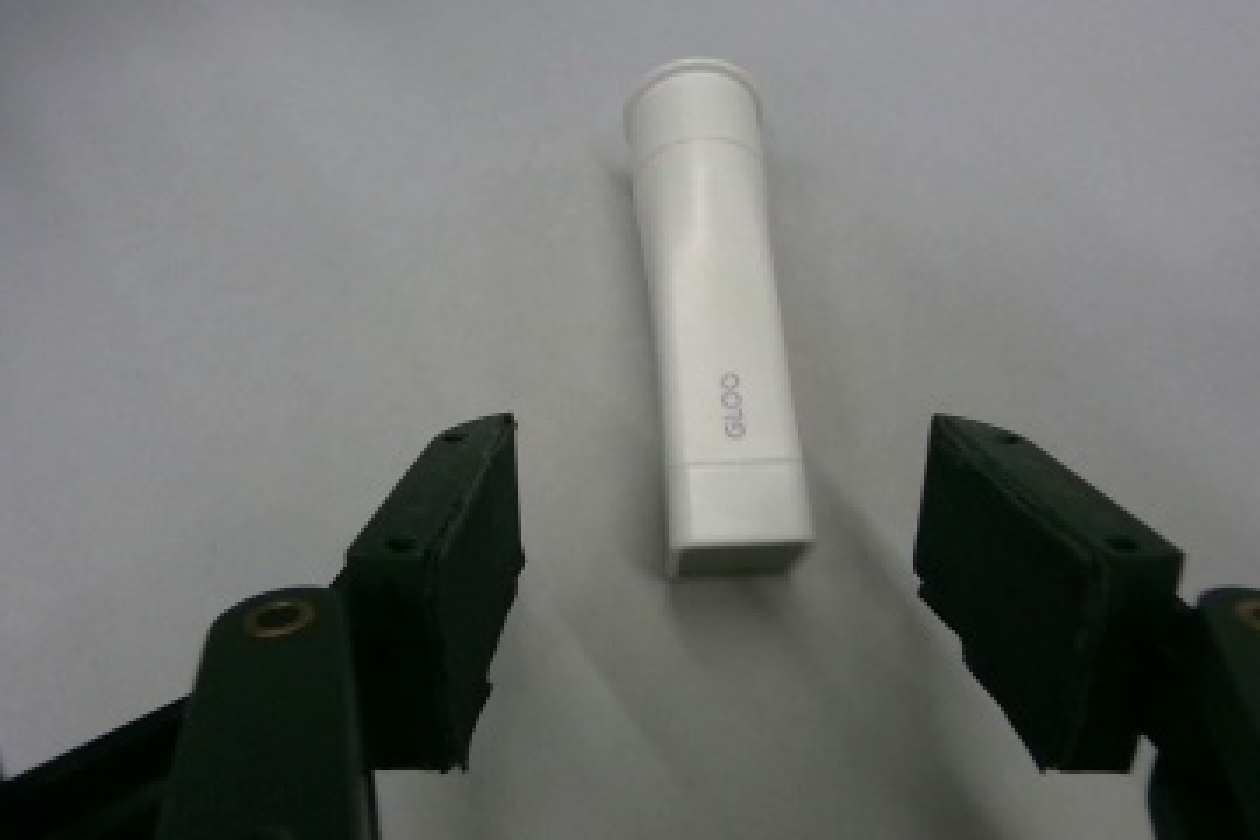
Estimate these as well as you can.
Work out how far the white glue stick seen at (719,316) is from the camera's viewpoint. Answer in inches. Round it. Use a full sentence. The camera sees the white glue stick seen at (719,316) at a depth of 5 inches.
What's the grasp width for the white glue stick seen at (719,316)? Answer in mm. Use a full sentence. The white glue stick seen at (719,316) measures 19 millimetres across.
